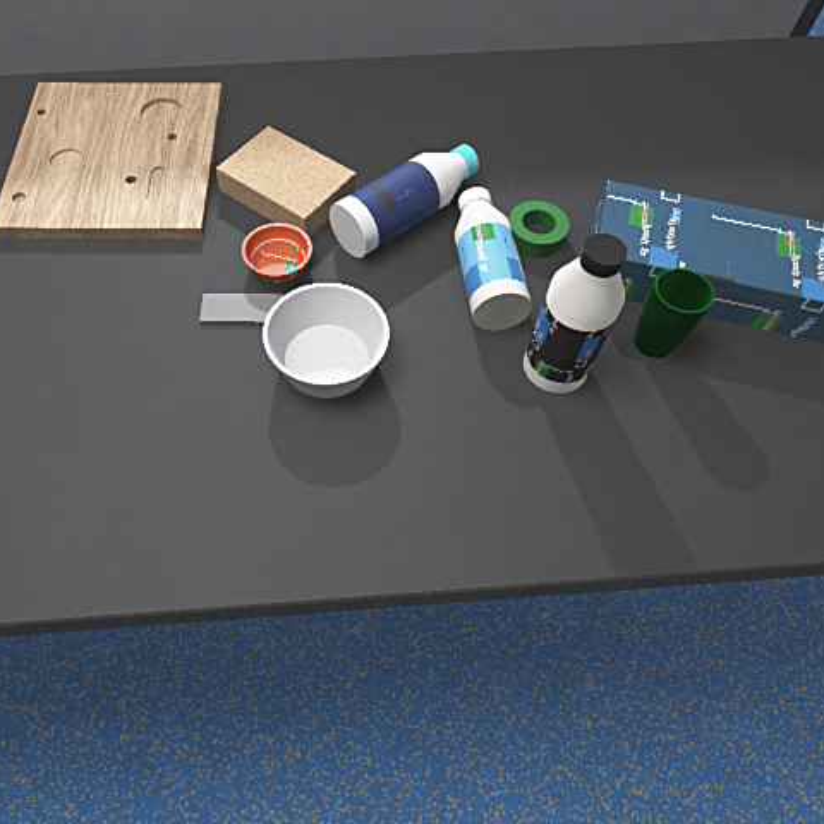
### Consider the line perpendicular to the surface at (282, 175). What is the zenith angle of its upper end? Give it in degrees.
about 0°

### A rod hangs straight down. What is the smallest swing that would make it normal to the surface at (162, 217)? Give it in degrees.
about 0°

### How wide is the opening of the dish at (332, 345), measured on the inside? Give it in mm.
about 97mm

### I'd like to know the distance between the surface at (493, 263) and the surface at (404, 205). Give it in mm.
about 105mm

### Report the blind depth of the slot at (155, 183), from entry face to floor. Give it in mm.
about 3mm

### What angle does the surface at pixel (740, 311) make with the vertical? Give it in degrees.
about 0°

